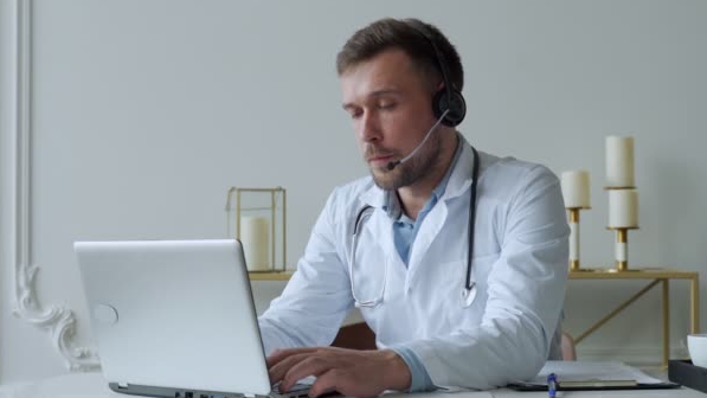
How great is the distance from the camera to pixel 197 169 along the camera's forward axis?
10.3 ft

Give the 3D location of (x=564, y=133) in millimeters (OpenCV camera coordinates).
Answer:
(692, -216, 3102)

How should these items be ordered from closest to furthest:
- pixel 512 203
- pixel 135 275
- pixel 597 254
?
pixel 135 275 → pixel 512 203 → pixel 597 254

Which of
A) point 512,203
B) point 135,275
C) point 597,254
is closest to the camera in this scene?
point 135,275

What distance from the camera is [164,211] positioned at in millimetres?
3130

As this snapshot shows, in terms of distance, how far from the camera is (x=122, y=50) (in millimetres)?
3142

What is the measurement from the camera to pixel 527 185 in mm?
1779

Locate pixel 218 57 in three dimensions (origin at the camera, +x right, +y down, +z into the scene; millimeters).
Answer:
(-447, -469, 3134)

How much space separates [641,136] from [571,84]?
0.28 m

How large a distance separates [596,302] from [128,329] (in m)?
2.12

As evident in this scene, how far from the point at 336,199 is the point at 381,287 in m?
0.26

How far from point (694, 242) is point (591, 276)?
0.51 metres

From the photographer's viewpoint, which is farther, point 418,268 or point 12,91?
point 12,91

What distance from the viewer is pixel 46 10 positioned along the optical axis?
10.3 ft

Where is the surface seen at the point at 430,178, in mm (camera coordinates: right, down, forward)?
(160, -43, 1961)

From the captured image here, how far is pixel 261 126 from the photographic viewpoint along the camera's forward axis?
3.13m

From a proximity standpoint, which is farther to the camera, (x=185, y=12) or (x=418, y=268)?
(x=185, y=12)

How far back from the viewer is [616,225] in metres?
2.83

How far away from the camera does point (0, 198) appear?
10.2ft

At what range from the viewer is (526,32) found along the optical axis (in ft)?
10.2

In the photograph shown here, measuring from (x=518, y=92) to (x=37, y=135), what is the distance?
1.60 metres

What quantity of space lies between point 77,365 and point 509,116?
164 centimetres
